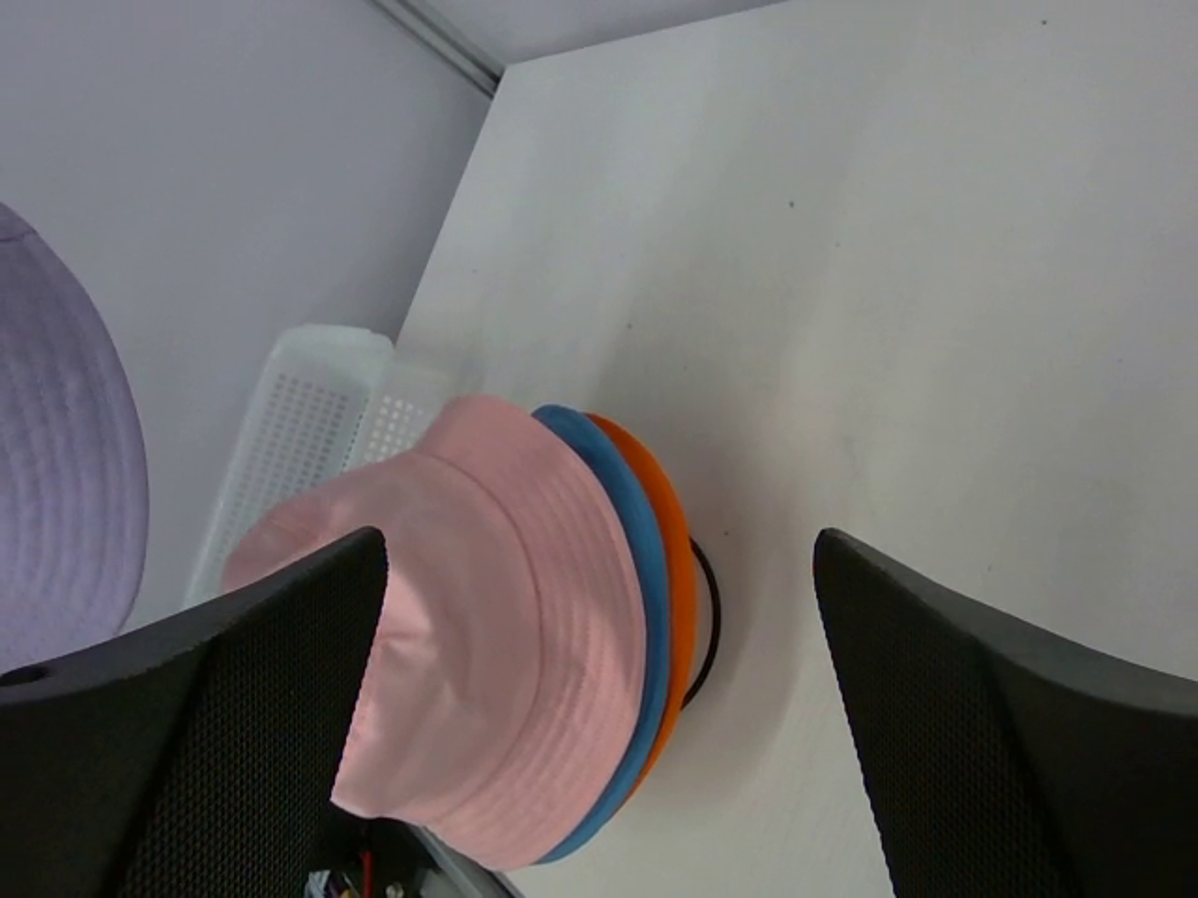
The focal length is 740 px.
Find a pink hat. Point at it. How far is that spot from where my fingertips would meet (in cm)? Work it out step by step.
Where the fingertips would meet: pixel (601, 536), depth ≈ 14.9 cm
Pink hat: pixel (478, 620), depth ≈ 31.5 cm
Ahead = object depth - fingertip depth = 31.5 - 14.9 = 16.6 cm
Right of the fingertips ≈ -5.4 cm
Down from the fingertips ≈ 5.5 cm
Total distance = √(ahead² + right² + down²) = √(16.6² + (-5.4)² + 5.5²) = 18.3 cm
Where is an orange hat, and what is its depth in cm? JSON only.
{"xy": [674, 564], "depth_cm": 37.2}
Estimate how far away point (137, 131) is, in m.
0.670
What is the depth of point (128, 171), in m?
0.672
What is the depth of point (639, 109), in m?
0.657
